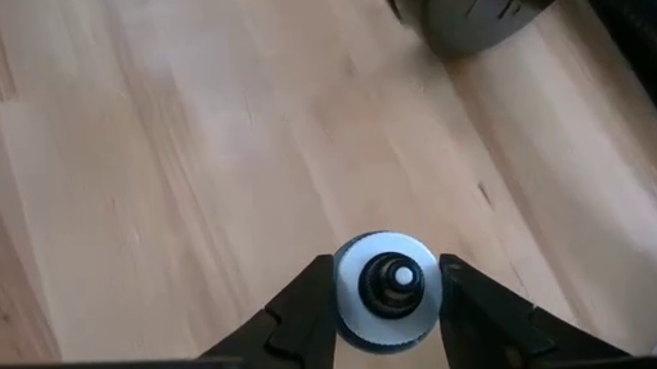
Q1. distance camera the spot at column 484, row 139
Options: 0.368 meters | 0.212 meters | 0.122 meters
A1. 0.212 meters

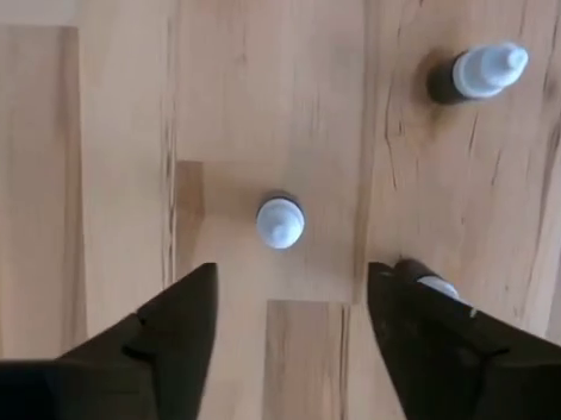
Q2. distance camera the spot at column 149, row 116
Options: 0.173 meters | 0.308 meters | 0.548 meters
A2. 0.173 meters

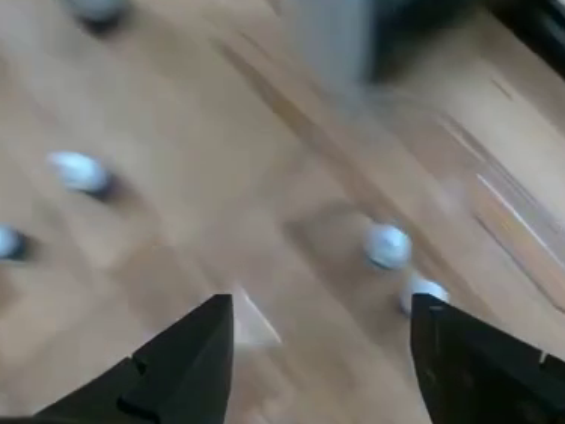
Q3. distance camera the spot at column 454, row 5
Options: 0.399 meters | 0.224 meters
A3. 0.224 meters

